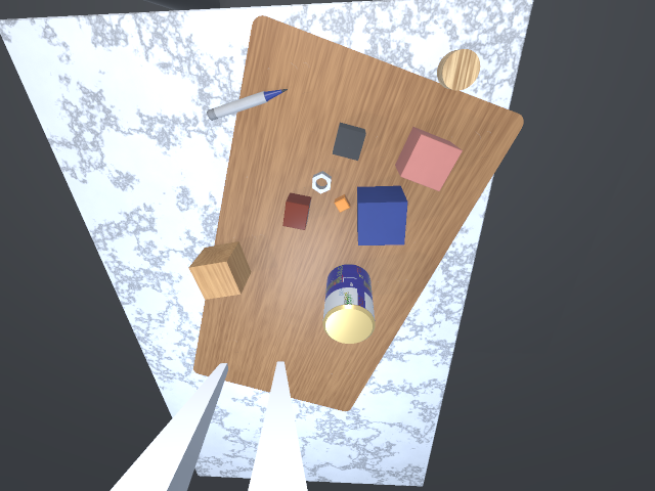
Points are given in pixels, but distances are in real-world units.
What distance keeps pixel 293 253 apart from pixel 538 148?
1093 millimetres

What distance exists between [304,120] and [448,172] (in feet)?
0.644

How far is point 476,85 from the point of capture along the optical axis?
0.391 meters

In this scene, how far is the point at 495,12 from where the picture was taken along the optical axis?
355 mm

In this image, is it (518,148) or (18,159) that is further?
(18,159)

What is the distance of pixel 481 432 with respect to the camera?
1994 mm

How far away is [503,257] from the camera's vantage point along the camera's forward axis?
1.376 m

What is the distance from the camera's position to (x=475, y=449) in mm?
2090

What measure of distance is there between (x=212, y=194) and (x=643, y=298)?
6.203ft

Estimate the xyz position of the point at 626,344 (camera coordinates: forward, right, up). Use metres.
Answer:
(1.577, 1.482, -0.489)

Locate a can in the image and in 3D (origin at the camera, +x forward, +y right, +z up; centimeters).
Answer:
(349, 305), at (43.3, 3.0, -8.1)

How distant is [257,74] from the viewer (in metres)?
0.396

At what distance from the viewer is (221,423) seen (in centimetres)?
77.6

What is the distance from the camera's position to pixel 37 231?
4.740 ft

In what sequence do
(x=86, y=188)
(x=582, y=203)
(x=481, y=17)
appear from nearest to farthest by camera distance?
(x=481, y=17) < (x=86, y=188) < (x=582, y=203)

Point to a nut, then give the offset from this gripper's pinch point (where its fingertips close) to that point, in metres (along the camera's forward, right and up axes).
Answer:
(317, 186), offset (0.310, 0.020, 0.139)

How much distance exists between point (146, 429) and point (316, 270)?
2.390 m

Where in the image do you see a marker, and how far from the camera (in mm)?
(243, 103), 402 mm

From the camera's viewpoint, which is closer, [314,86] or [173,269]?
[314,86]

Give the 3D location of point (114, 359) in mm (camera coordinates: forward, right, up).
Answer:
(1850, -1239, -663)

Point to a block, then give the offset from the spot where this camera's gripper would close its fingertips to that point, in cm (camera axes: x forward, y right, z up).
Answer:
[381, 216], offset (26.9, 10.4, 9.2)

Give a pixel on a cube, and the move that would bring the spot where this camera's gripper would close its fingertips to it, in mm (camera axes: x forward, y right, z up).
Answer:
[349,141], offset (252, 61, 184)
